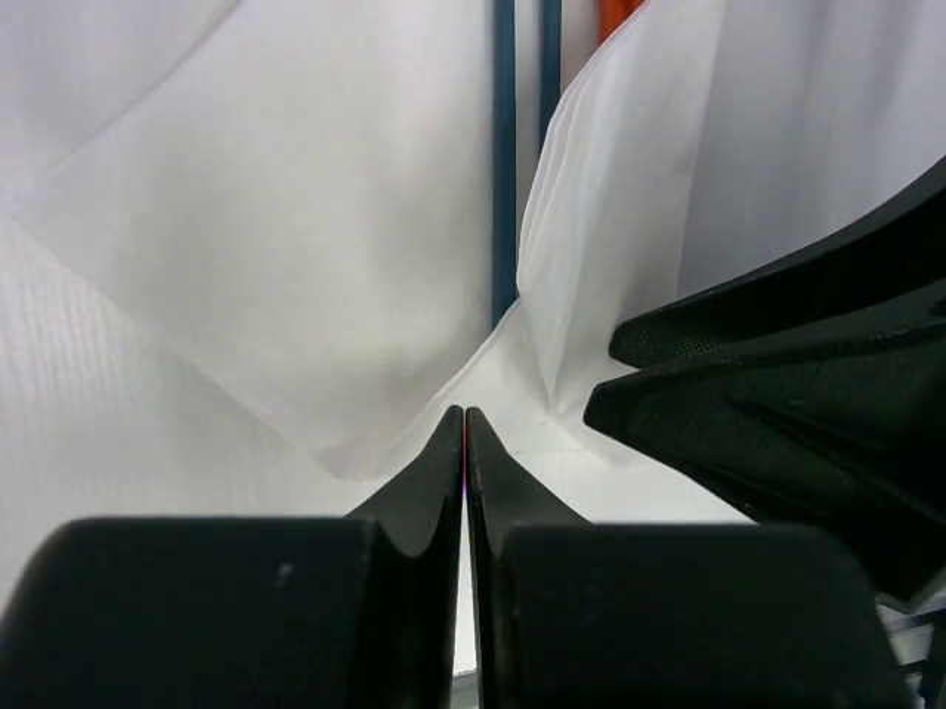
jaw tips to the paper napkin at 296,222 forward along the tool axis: 45 mm
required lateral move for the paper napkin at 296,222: left
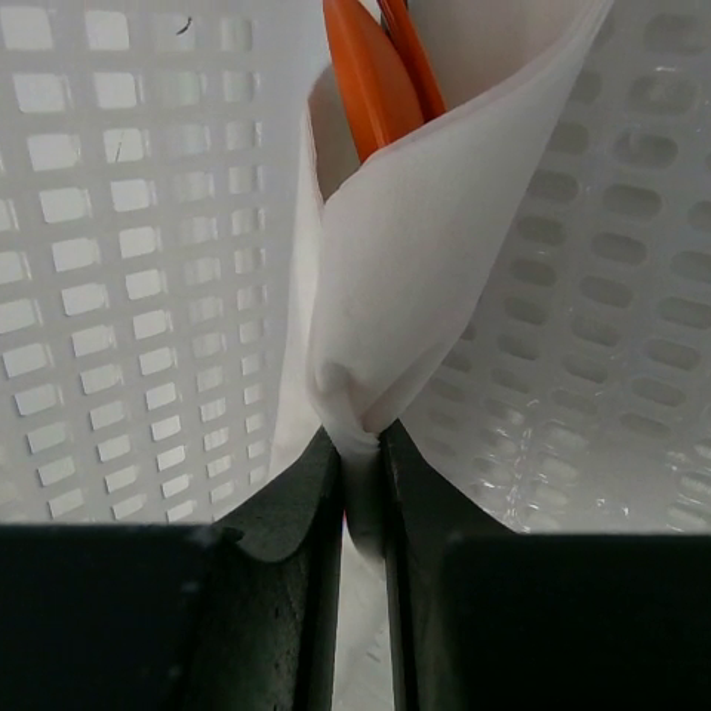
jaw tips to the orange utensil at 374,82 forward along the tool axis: 19 mm
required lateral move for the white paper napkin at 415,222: right
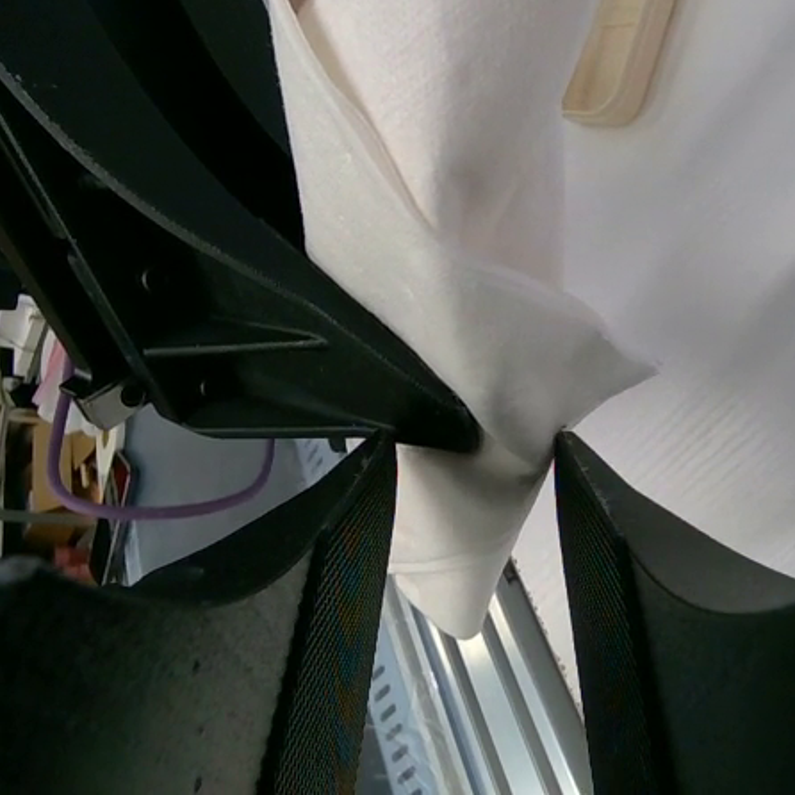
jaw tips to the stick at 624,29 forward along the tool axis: 215 mm
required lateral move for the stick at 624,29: right
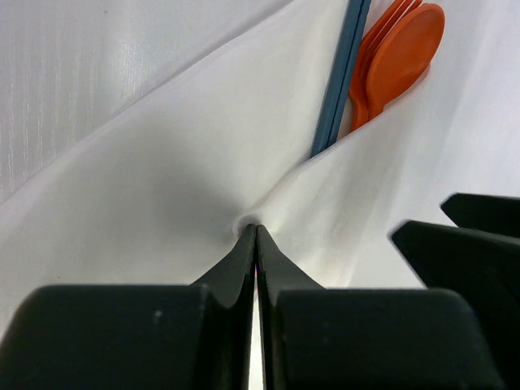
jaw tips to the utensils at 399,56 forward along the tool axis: 64 mm
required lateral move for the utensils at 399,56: right
